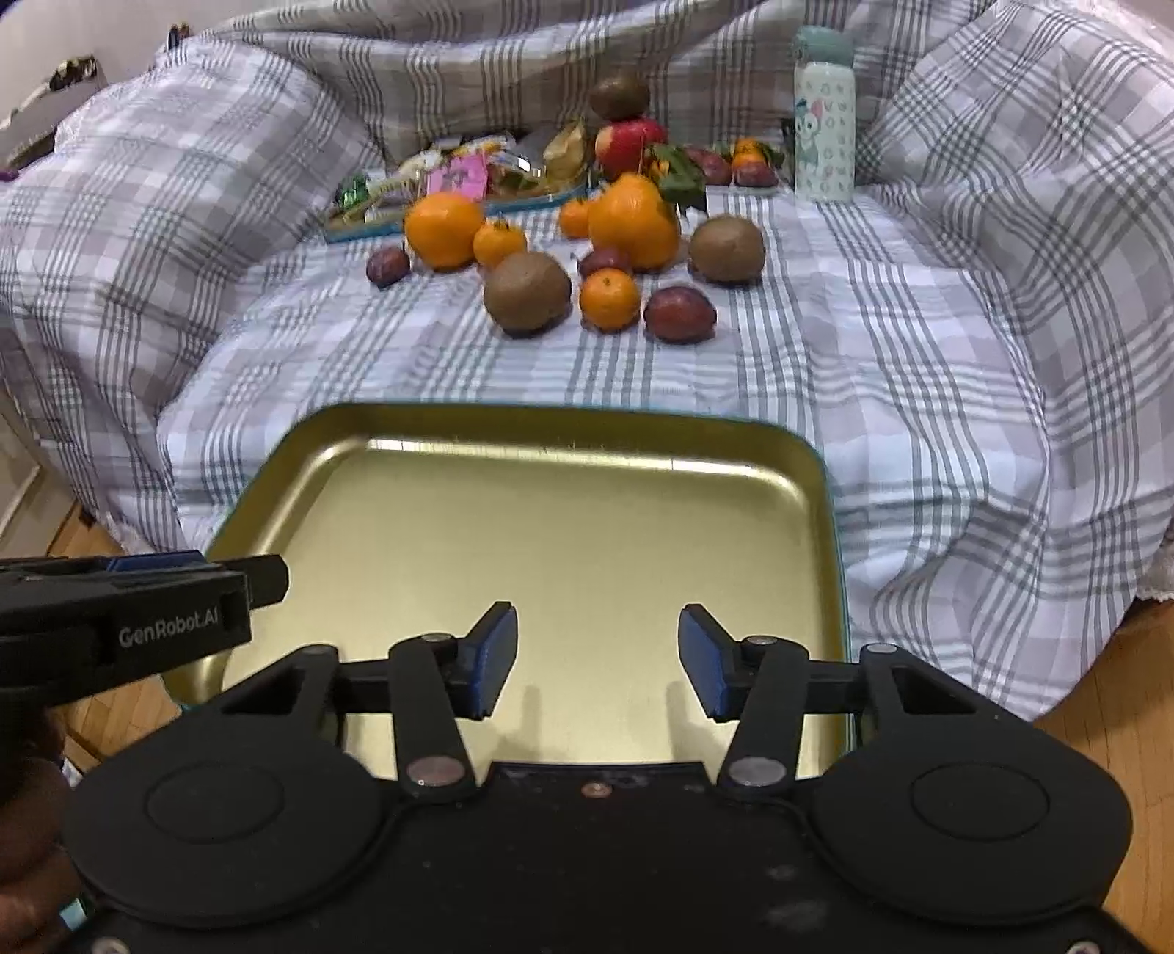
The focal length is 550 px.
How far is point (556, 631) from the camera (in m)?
0.24
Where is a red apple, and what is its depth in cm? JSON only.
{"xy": [624, 144], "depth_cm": 47.4}
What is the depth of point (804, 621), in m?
0.22
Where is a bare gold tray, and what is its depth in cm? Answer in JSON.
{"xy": [573, 415], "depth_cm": 29.0}
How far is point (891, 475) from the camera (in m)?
0.25
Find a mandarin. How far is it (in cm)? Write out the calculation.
Position in the image: (610, 298)
Opposite edges: (578, 300), (641, 300)
Size in the image = 641 - 578 = 63 px
Actual size ~ 4.0 cm
Distance = focal length * actual size / size in the image = 550 * 4.0 / 63 = 34.9 cm
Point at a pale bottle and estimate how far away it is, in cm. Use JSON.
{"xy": [824, 118], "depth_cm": 41.2}
